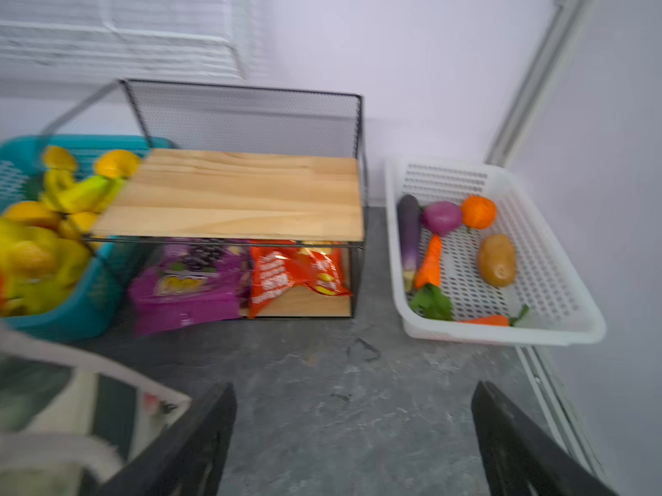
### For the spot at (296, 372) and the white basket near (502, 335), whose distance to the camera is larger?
The spot at (296, 372) is the more distant one.

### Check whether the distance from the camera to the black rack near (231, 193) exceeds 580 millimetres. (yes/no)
no

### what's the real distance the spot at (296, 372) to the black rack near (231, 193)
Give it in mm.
Close to 233 millimetres.

